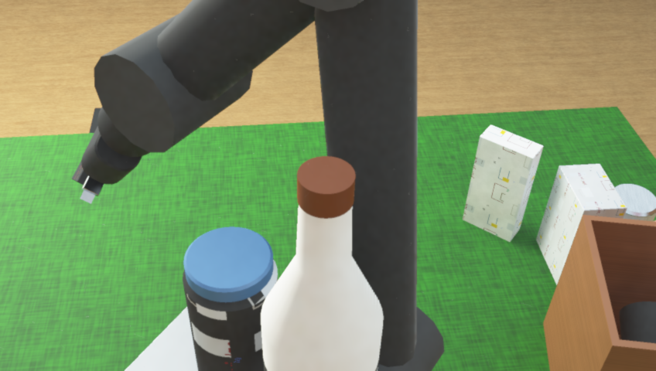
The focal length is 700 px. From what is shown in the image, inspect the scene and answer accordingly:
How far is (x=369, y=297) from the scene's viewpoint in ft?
1.372

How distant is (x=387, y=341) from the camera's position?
683 millimetres

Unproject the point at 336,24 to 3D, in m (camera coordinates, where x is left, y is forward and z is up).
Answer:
(-0.006, 0.488, 0.112)

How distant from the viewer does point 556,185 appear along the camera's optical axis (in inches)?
41.92

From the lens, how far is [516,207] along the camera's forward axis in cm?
110.3

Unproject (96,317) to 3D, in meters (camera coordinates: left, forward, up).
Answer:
(0.336, 1.017, -0.191)

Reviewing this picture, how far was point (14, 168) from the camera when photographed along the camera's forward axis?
4.141 ft

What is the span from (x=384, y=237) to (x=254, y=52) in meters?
0.190

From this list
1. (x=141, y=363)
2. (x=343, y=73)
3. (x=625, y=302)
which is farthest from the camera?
(x=625, y=302)

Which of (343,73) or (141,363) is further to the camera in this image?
(141,363)

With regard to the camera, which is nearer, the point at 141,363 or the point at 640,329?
the point at 141,363

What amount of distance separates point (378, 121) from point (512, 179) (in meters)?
0.603

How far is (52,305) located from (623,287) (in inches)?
31.87

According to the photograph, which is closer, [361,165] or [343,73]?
[343,73]

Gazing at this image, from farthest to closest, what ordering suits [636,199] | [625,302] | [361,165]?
[636,199] > [625,302] > [361,165]

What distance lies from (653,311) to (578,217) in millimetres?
176

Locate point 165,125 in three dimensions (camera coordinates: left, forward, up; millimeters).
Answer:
(142, 609, 52)

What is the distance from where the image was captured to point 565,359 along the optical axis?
0.900 metres

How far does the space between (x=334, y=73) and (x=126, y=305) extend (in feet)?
2.148

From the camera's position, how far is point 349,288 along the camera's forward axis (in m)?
0.398

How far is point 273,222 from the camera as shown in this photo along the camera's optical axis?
1172mm

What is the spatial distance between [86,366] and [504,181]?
668 mm

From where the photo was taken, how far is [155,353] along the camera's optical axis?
63.2 centimetres
